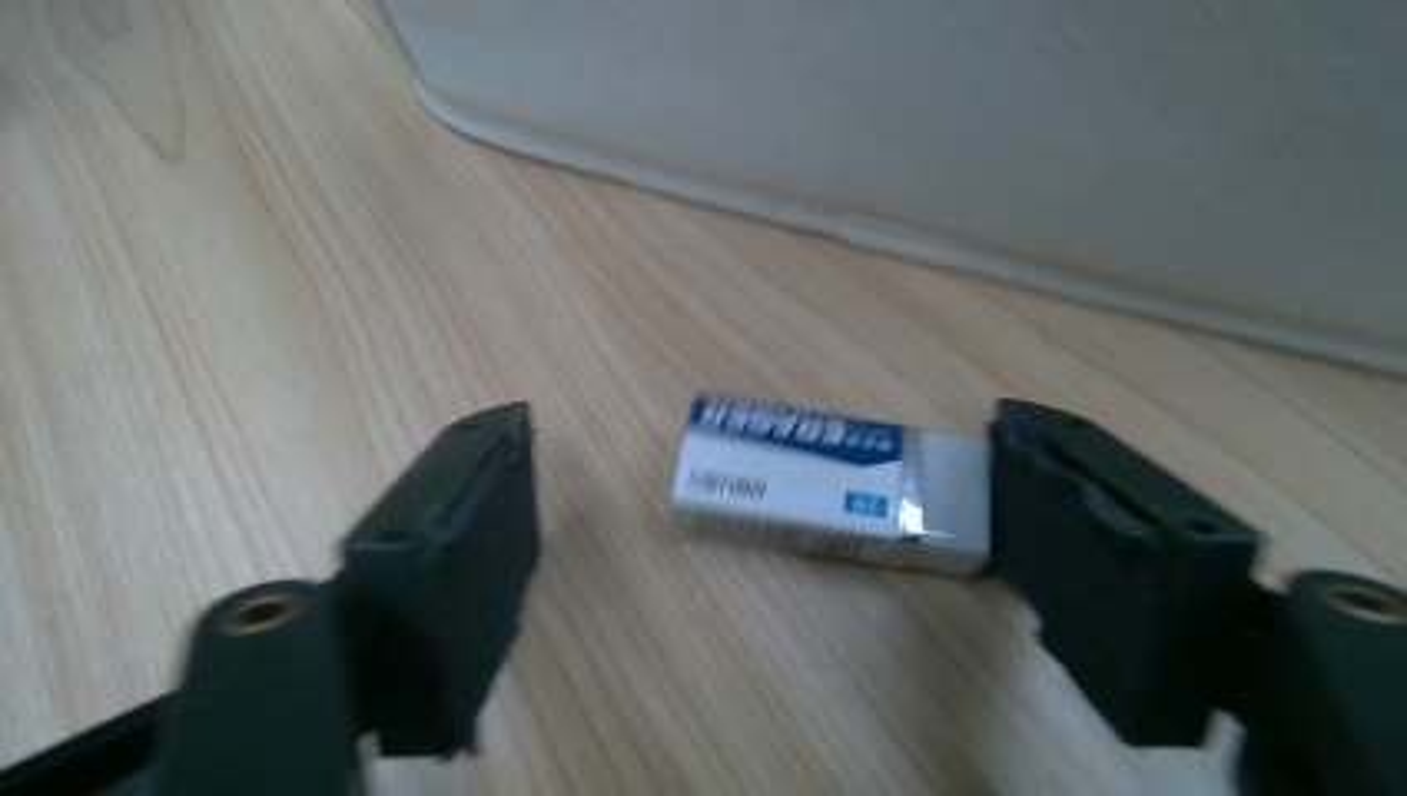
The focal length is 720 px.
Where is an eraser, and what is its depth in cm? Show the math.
Pixel: (834, 482)
Endpoints: (677, 458), (991, 512)
Apparent size = √((991 - 677)² + (512 - 458)²) = 319 px
True size ≈ 4.0 cm
Depth = focal length × true size / apparent size = 720 × 4.0 / 319 = 9.0 cm
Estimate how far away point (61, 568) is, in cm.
10.3
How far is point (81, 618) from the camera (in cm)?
9.9
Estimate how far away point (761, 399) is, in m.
0.117
